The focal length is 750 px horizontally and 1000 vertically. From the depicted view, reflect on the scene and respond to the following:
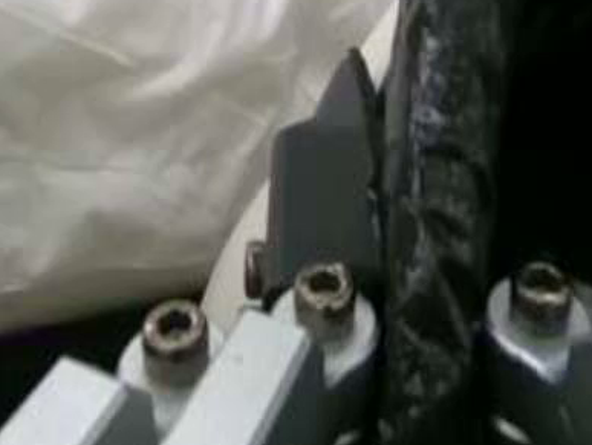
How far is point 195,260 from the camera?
420 millimetres

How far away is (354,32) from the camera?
0.427 meters

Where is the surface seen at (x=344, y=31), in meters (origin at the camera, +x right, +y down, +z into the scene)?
(0.028, -0.083, 0.423)

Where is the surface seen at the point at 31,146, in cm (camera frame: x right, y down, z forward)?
(-11.8, -2.6, 33.5)

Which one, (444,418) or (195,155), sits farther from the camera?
(195,155)

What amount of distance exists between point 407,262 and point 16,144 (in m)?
0.279

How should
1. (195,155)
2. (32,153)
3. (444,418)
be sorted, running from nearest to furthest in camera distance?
(444,418) → (32,153) → (195,155)

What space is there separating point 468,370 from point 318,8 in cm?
33.4

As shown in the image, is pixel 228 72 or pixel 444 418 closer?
pixel 444 418

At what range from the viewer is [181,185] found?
0.396 m

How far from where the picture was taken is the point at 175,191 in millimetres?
393

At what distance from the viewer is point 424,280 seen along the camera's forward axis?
0.287 ft

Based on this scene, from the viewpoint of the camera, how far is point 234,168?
0.416 m

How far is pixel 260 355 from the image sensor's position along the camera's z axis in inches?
3.06

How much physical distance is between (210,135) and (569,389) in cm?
32.6

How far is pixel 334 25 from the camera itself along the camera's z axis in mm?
416

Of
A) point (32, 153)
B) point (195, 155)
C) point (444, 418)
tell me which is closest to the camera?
point (444, 418)

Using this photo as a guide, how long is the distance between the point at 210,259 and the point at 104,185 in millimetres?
79

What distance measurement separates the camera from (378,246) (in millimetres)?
97

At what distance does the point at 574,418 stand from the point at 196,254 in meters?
0.347

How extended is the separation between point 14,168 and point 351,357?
28.3cm

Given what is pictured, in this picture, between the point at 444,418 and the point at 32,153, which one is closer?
the point at 444,418

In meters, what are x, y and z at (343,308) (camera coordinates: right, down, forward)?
(0.005, 0.007, 0.087)
